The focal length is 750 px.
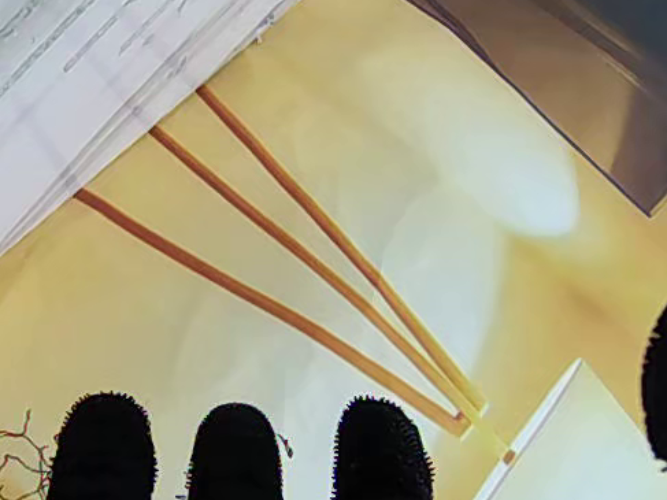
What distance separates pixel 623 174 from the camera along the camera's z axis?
0.804 m

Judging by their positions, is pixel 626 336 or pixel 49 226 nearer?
pixel 49 226

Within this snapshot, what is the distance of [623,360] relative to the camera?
70.8 cm

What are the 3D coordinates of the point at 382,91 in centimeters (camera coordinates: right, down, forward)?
(4.0, -14.3, 72.7)

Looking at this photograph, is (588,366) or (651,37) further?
(651,37)

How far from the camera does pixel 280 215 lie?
2.070 ft

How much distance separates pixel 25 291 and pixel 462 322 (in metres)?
0.358

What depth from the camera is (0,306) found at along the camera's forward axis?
1.707ft

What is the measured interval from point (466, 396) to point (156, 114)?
338 mm

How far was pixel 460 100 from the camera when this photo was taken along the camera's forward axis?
758 mm

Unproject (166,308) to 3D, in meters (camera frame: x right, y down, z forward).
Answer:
(-0.130, 0.045, 0.565)

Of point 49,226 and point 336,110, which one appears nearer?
point 49,226

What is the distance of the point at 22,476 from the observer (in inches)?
18.67

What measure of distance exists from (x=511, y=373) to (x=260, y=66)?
0.343 meters

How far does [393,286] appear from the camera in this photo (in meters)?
0.643

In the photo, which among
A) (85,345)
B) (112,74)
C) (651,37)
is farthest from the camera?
(651,37)

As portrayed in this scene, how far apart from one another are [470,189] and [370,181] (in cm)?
9.8

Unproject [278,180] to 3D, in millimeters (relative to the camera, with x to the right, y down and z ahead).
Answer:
(-49, -58, 646)

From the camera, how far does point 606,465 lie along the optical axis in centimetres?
65.4

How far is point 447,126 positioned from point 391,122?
0.057m

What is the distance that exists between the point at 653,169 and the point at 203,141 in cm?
46.2

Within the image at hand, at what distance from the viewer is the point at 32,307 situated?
52.8cm

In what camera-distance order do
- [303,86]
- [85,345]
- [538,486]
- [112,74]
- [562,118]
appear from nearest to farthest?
1. [112,74]
2. [85,345]
3. [538,486]
4. [303,86]
5. [562,118]
